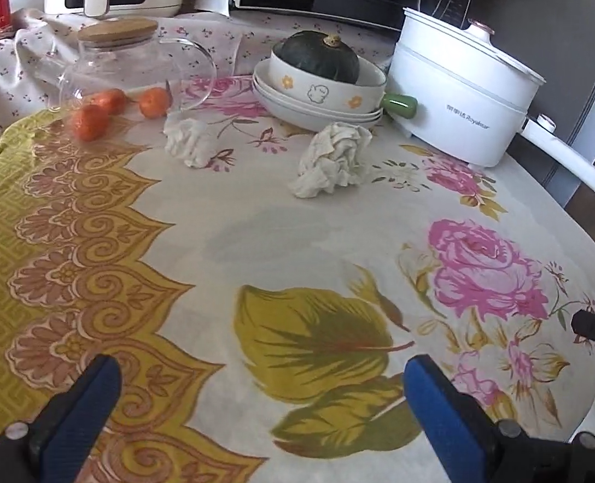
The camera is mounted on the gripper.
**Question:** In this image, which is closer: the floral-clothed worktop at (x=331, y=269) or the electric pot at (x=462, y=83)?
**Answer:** the floral-clothed worktop

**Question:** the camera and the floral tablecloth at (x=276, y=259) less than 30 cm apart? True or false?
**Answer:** true

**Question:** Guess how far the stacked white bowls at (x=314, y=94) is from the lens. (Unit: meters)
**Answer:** approximately 0.351 m

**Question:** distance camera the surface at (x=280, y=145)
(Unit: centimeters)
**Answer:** approximately 35.9 cm

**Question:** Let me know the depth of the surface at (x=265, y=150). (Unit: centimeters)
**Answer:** approximately 34.6 cm

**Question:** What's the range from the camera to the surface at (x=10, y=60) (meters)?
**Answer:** approximately 0.287 m

